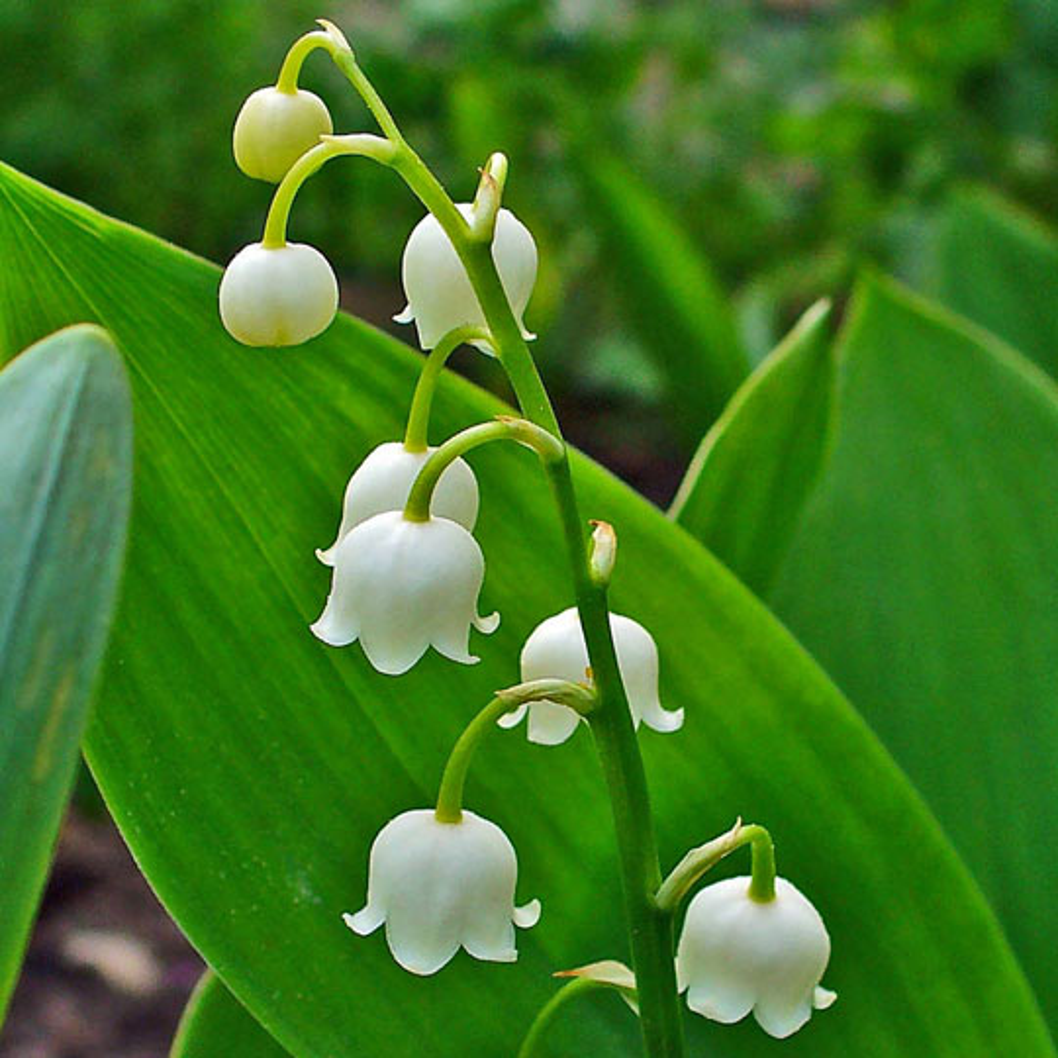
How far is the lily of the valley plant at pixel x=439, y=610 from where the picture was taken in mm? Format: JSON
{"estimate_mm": 106}

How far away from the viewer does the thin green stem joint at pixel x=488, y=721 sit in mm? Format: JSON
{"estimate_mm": 107}

